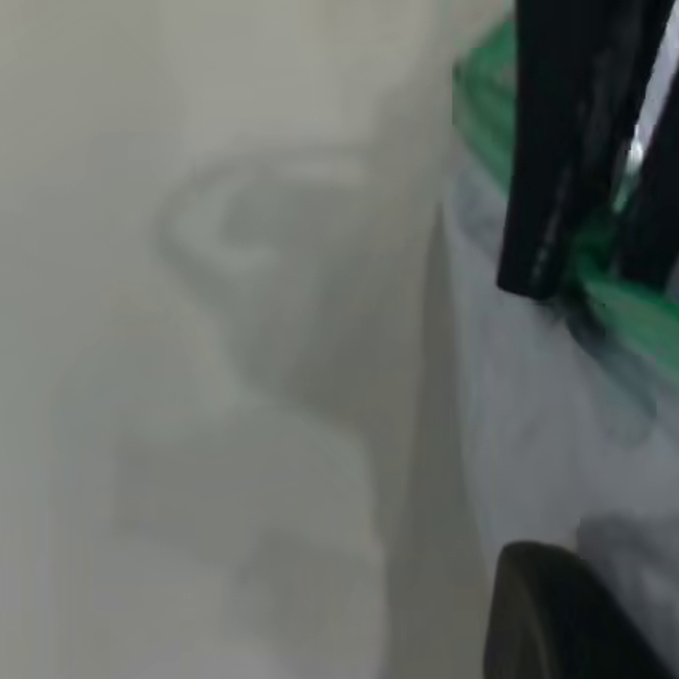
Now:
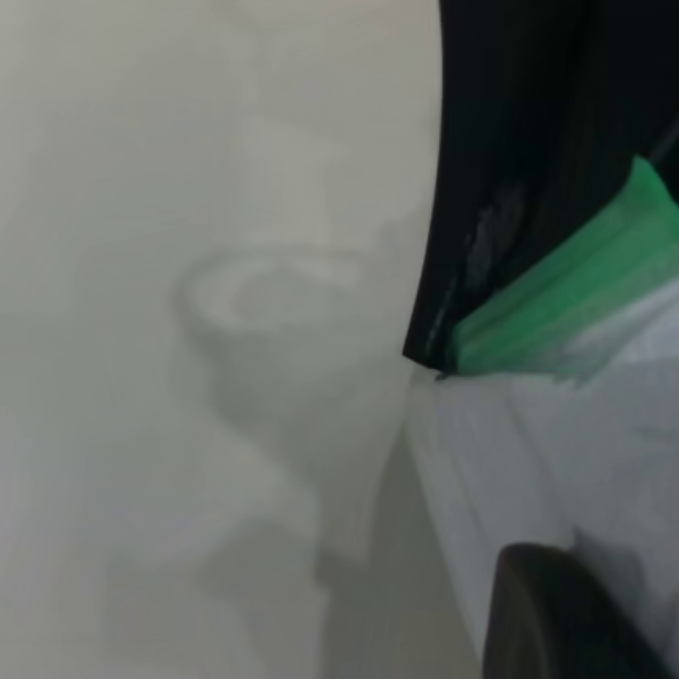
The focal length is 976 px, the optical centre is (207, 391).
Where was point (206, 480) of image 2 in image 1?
[178, 338]
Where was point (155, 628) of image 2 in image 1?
[144, 500]
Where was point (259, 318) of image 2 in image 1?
[214, 151]
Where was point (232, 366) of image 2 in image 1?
[191, 210]
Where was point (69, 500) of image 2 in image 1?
[36, 380]
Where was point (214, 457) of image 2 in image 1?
[184, 312]
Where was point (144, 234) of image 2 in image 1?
[75, 72]
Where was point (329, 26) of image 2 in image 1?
out of view
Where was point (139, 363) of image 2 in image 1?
[91, 221]
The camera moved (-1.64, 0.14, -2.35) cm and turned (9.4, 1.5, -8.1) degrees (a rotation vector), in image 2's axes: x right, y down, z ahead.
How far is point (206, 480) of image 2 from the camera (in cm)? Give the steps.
Same point in image 1: (178, 338)
Lens distortion: small
With the camera's turn undone = (178, 338) rotated by (-9.4, -1.5, 8.1) degrees = (149, 493)
Shift in x = 149 - 206 = -57 px
Pixels from centre = 149 - 207 = -58 px
Depth = (focal length · move right - pixels from centre · move ahead) / shift = (976 · (-1.64) - (-58) · (-2.35)) / (-57) = (-1600.64 - 136.3) / (-57) = -1736.94 / (-57) = 30.5 cm
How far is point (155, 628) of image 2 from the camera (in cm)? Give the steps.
Same point in image 1: (144, 500)
Lens distortion: small
With the camera's turn undone = (144, 500) rotated by (-9.4, -1.5, 8.1) degrees = (89, 654)
Shift in x = 89 - 155 = -66 px
Pixels from centre = 89 - 207 = -118 px
Depth = (focal length · move right - pixels from centre · move ahead) / shift = (976 · (-1.64) - (-118) · (-2.35)) / (-66) = (-1600.64 - 277.3) / (-66) = -1877.94 / (-66) = 28.5 cm
